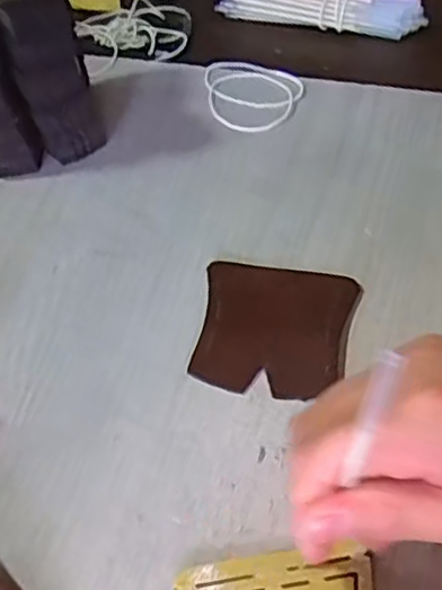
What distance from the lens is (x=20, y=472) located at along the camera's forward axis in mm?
301

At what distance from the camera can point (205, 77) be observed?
0.494m

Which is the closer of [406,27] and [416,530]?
[416,530]

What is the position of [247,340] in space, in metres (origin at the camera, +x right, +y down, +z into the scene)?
(0.013, 0.022, 0.346)

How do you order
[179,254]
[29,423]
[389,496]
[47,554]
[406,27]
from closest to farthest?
[389,496] → [47,554] → [29,423] → [179,254] → [406,27]

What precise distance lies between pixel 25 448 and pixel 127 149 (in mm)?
215

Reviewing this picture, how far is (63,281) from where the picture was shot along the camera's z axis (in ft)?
1.243

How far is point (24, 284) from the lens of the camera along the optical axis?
0.378m

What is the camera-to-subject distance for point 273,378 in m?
0.331

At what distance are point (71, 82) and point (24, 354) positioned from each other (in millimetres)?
160

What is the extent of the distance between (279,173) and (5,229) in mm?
165

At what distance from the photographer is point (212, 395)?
1.074 feet

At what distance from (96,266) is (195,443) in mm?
124

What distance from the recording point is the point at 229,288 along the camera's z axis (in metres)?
0.368

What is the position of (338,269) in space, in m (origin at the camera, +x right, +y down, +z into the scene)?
(0.061, -0.013, 0.374)

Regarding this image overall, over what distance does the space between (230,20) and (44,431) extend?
1.211 ft

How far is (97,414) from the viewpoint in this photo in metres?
0.322

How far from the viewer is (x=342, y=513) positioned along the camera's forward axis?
22.6cm

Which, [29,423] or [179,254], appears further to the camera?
[179,254]

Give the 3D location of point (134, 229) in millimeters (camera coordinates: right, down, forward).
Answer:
(-49, -37, 405)

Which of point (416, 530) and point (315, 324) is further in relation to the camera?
point (315, 324)

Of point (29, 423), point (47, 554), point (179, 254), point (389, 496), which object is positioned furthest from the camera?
point (179, 254)

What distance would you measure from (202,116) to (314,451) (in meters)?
0.293
